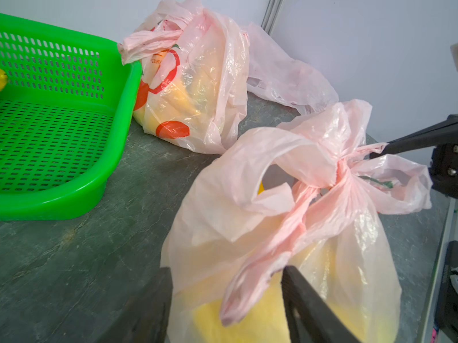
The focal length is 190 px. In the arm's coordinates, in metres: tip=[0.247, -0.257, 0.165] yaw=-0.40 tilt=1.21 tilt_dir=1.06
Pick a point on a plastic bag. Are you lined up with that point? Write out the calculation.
Plastic bag: at (324, 233)
Spot straight below the gripper: (185, 317)
Offset right in the image ≈ 0.063 m
Offset up in the image ≈ 0.026 m
Image right, in the arm's axes = (cos(yaw), sin(yaw)) = (cos(-0.40), sin(-0.40)) = (0.921, -0.389)
Image up, in the arm's axes = (-sin(yaw), cos(yaw)) = (0.389, 0.921)
Move = offset right × image right + offset up × image up = 0.063 × (0.921, -0.389) + 0.026 × (0.389, 0.921) = (0.068, -0.001) m
Goal = tip + move = (0.247, -0.257) + (0.068, -0.001) = (0.315, -0.258) m
Distance to move = √(0.068² + (-0.001)²) = 0.068 m
Lined up (within 0.02 m)? 0.068 ≥ 0.02, so no
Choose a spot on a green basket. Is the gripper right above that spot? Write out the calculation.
Green basket: at (32, 165)
Spot straight below the gripper: (185, 317)
Offset right in the image ≈ -0.216 m
Offset up in the image ≈ 0.144 m
Image right, in the arm's axes = (cos(yaw), sin(yaw)) = (cos(-0.40), sin(-0.40)) = (0.921, -0.389)
Image up, in the arm's axes = (-sin(yaw), cos(yaw)) = (0.389, 0.921)
Move = offset right × image right + offset up × image up = -0.216 × (0.921, -0.389) + 0.144 × (0.389, 0.921) = (-0.143, 0.217) m
Goal = tip + move = (0.247, -0.257) + (-0.143, 0.217) = (0.104, -0.040) m
Distance to move = √((-0.143)² + 0.217²) = 0.260 m
Lined up (within 0.02 m)? 0.260 ≥ 0.02, so no
